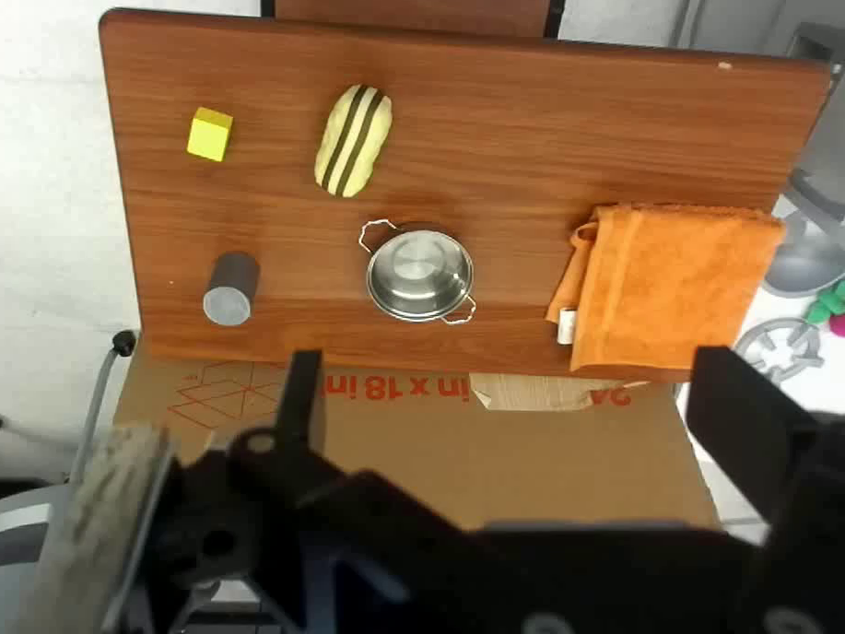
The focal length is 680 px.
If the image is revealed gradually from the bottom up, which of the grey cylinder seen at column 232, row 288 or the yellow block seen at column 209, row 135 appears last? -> The yellow block.
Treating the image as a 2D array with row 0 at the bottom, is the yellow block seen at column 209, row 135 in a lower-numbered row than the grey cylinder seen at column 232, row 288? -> No.
